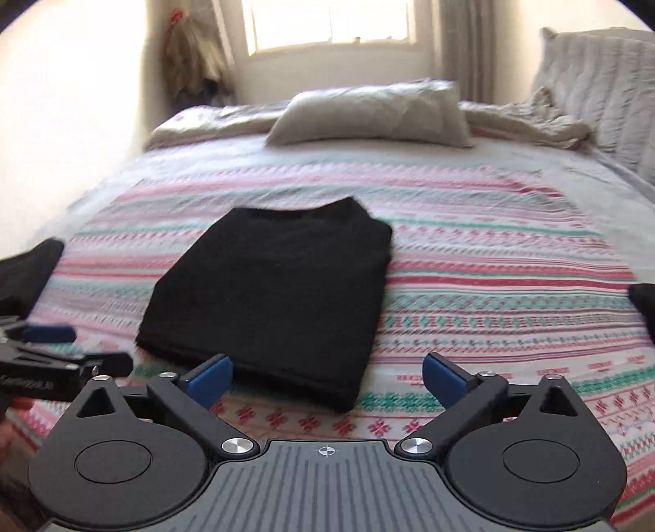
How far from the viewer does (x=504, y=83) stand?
5.784 ft

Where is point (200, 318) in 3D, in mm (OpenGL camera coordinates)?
(-136, -36, -297)

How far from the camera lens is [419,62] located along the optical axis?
2.059 m

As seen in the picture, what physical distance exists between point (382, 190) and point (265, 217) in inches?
8.79

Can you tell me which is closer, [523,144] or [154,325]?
[154,325]

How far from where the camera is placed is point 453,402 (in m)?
0.097

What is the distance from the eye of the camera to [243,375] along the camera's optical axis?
251 millimetres

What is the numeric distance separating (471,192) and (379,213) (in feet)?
0.678

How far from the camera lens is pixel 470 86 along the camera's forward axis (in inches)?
78.74

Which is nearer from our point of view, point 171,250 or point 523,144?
point 171,250

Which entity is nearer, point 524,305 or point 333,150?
point 524,305

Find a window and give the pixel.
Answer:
(328, 24)

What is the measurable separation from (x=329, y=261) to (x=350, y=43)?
2600 millimetres

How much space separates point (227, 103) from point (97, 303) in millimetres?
2457

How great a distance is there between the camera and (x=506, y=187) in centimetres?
53.0

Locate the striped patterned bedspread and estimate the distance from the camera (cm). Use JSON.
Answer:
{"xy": [492, 286], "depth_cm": 31.5}

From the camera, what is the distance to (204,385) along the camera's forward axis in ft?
0.323

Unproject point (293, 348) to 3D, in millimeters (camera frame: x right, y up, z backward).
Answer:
(-34, -58, -269)

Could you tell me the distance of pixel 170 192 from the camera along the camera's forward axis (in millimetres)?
657
